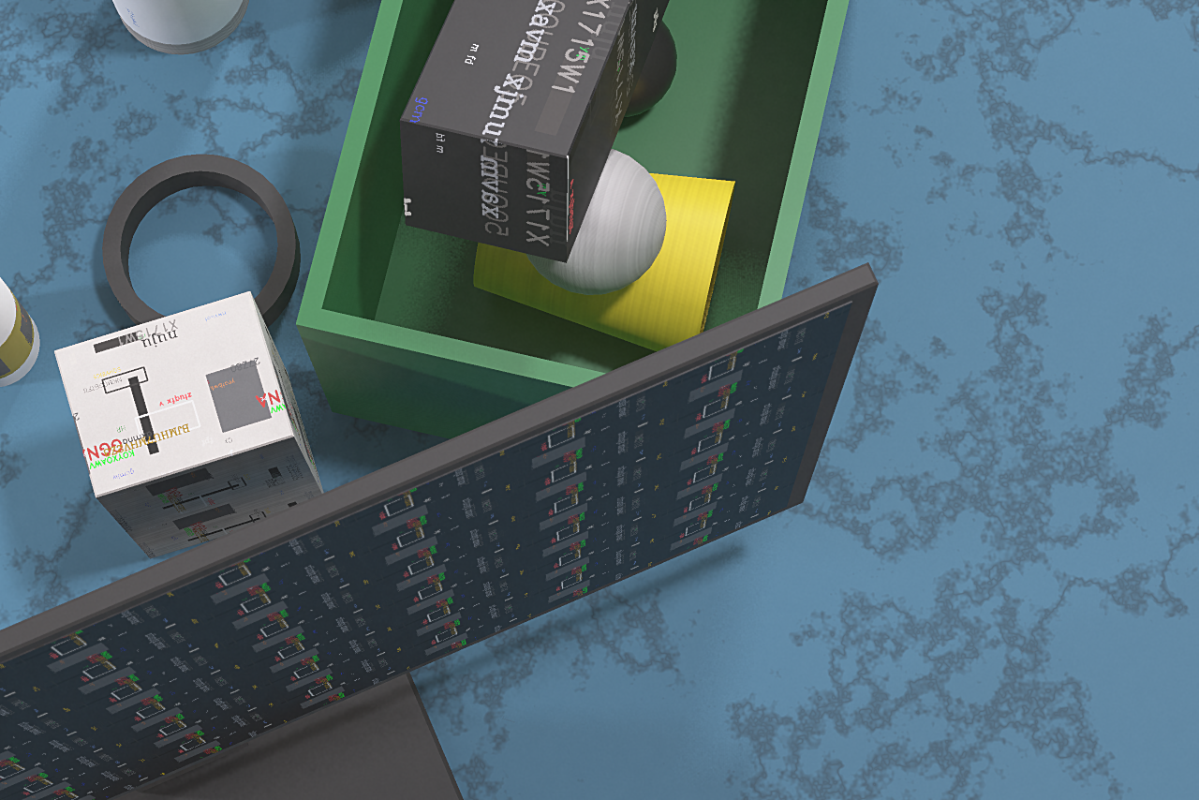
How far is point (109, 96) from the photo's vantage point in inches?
56.89

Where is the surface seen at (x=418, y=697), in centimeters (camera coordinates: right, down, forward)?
(-8.5, 14.0, 136.8)

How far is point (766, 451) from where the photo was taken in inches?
45.12

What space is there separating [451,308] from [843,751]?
0.937ft

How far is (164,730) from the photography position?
3.830ft

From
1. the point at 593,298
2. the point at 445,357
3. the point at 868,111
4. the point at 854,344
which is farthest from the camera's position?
the point at 868,111

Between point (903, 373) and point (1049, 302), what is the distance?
8.1cm

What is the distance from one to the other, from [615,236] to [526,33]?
0.10m

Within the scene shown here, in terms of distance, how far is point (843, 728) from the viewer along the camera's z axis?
1.37 m

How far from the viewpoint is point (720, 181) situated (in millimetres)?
1365

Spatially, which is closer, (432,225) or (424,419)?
(432,225)

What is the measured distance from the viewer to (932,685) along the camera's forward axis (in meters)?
1.38

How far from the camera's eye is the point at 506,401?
129.4cm

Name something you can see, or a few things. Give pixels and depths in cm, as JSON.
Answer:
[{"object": "box", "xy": [189, 424], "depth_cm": 124.9}]

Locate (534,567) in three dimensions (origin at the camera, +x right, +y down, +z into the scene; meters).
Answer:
(-0.026, 0.068, 1.172)

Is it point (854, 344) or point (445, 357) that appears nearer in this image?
point (854, 344)

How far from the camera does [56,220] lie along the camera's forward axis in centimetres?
143.0

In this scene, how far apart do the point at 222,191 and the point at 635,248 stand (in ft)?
0.83
